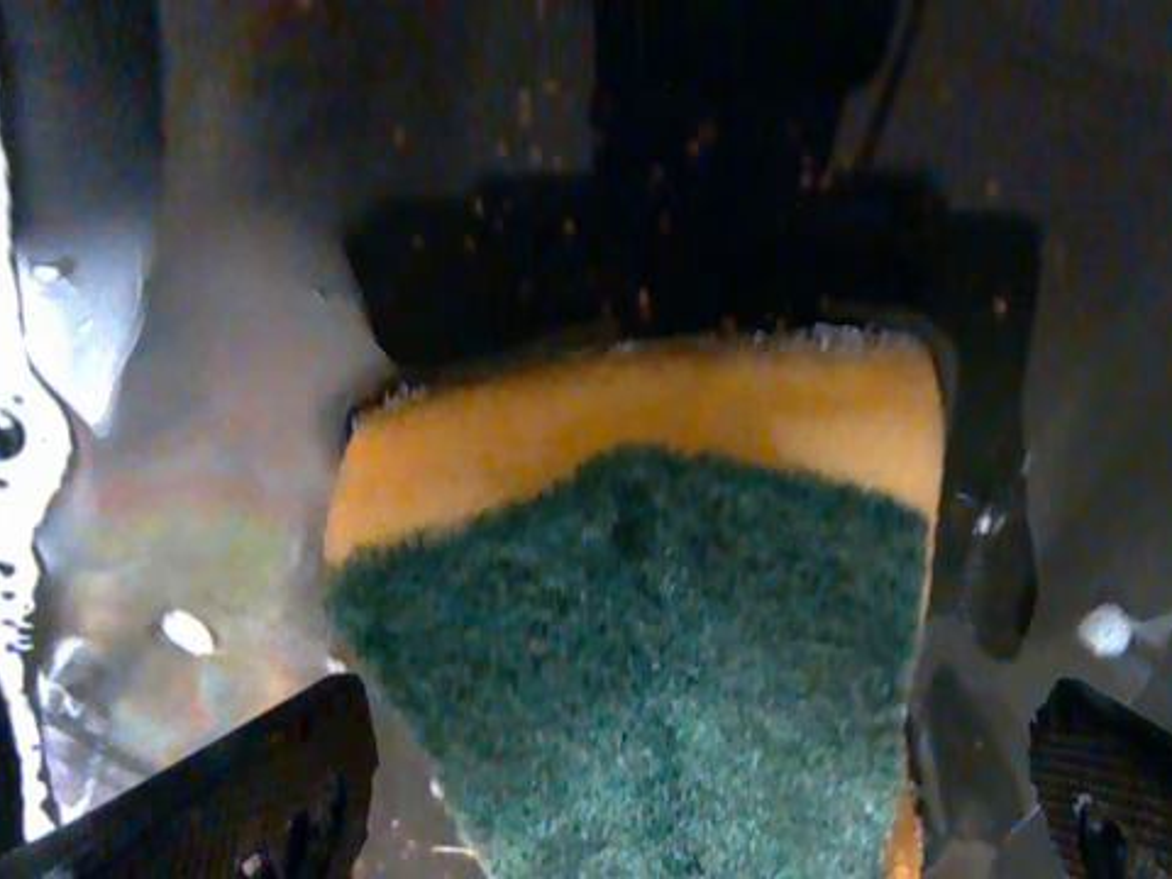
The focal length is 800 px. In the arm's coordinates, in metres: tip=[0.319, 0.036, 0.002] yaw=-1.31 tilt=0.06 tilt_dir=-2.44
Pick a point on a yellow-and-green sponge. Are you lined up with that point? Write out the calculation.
Yellow-and-green sponge: pixel (648, 609)
Going straight down, the gripper lands at: (697, 721)
Gap right in the image ≈ -0.005 m
Gap up in the image ≈ 0.024 m
Image right, in the arm's axes = (cos(yaw), sin(yaw)) = (cos(-1.31), sin(-1.31)) = (0.258, -0.966)
Image up, in the arm's axes = (-sin(yaw), cos(yaw)) = (0.966, 0.258)
Move = gap right × image right + gap up × image up = -0.005 × (0.258, -0.966) + 0.024 × (0.966, 0.258) = (0.022, 0.011) m
Goal = tip + move = (0.319, 0.036) + (0.022, 0.011) = (0.341, 0.047) m
Length of the move = √(0.022² + 0.011²) = 0.025 m
Lined up (within 0.02 m)? 0.025 ≥ 0.02, so no
